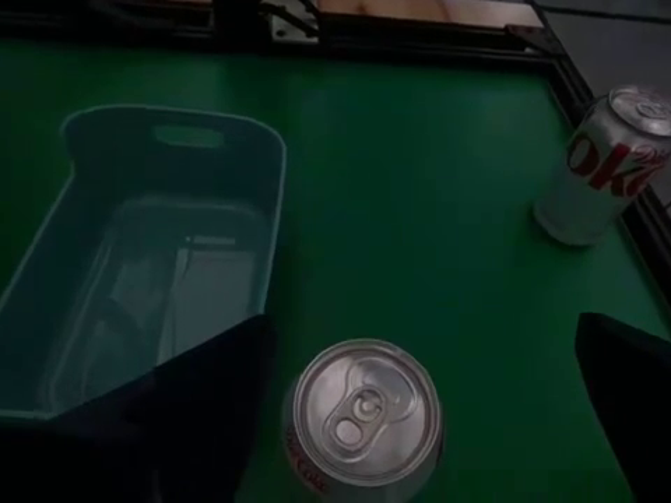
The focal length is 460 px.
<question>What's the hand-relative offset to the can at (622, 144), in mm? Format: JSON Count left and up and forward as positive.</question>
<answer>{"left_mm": -168, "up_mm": 17, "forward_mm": 229}</answer>
